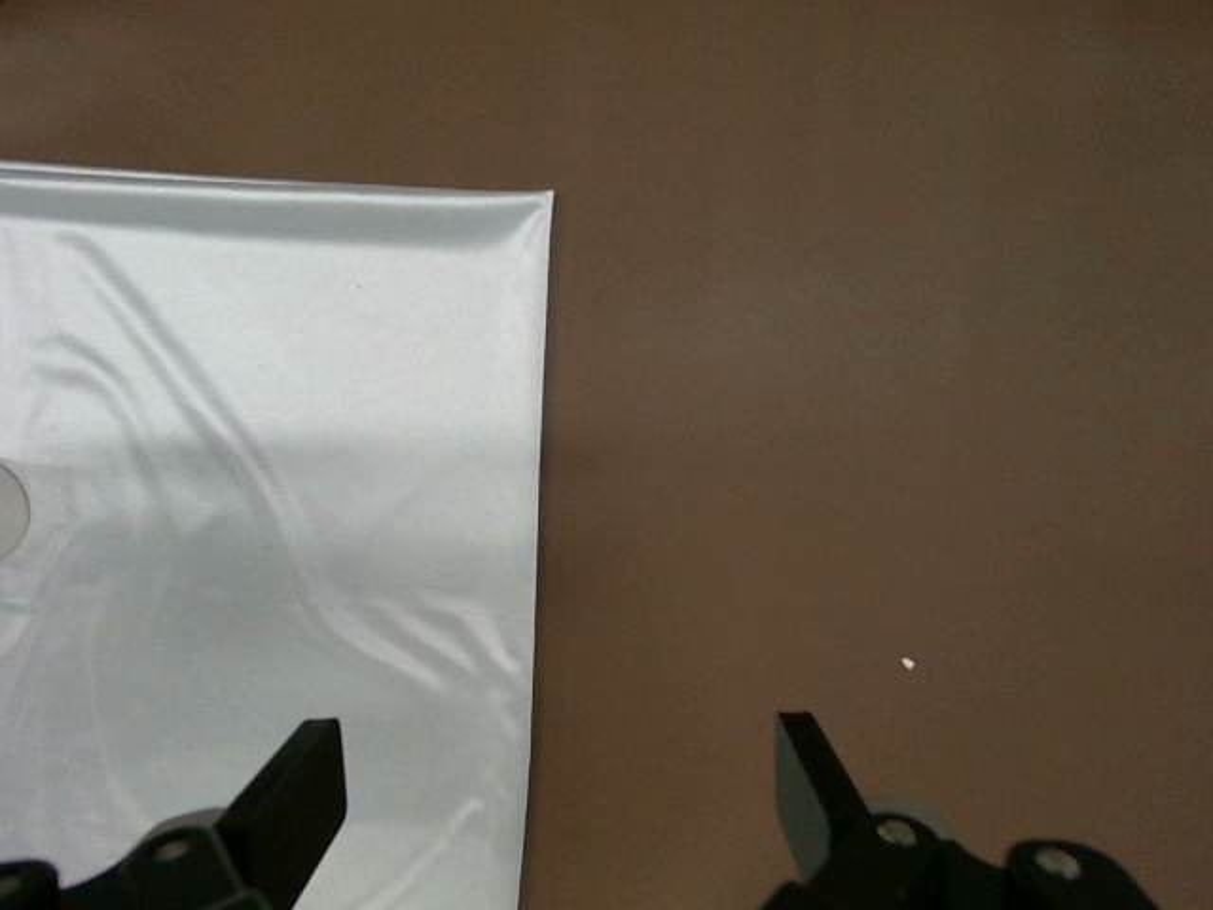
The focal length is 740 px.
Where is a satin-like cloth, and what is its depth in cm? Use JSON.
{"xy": [271, 387], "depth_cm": 57.5}
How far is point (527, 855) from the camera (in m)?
0.613
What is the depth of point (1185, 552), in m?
0.571
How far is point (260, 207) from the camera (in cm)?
55.9
